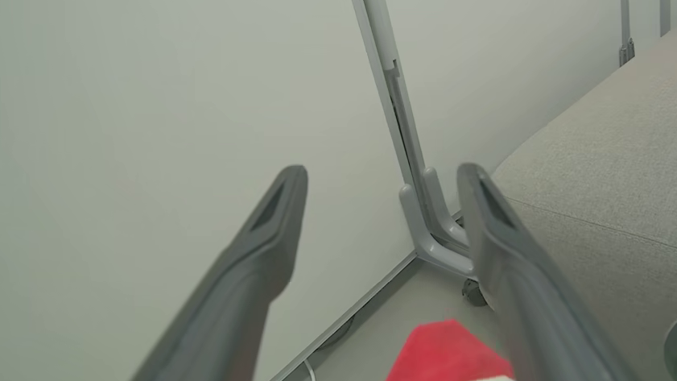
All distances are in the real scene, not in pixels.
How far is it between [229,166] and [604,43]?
1.32 m

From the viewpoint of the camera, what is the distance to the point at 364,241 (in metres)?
0.82

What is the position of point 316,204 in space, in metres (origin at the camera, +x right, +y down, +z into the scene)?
(-0.037, 0.023, 0.734)

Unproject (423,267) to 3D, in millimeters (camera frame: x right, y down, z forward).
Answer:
(209, 187, 971)

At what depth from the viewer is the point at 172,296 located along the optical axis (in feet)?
2.07

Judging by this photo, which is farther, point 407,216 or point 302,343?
point 407,216

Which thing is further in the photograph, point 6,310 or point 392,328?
point 392,328

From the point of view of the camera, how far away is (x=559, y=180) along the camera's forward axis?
1.634ft

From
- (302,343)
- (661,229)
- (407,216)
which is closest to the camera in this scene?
(661,229)

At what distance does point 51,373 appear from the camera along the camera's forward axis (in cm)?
57.0

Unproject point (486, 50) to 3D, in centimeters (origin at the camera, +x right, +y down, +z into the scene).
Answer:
(36.0, -34.1, 89.3)

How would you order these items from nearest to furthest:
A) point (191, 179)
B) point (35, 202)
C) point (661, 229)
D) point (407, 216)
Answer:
1. point (661, 229)
2. point (35, 202)
3. point (191, 179)
4. point (407, 216)

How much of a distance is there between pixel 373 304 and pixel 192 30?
67.0cm

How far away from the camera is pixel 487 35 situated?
0.88m

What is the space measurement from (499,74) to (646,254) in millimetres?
675

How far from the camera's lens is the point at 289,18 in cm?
62.4

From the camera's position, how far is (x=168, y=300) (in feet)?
2.06

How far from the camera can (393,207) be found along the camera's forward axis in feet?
2.78

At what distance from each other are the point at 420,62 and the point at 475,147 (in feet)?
0.95

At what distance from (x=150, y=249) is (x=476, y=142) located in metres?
0.74

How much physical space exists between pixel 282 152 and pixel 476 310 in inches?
19.89

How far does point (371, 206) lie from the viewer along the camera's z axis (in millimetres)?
811

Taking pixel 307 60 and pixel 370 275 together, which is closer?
pixel 307 60
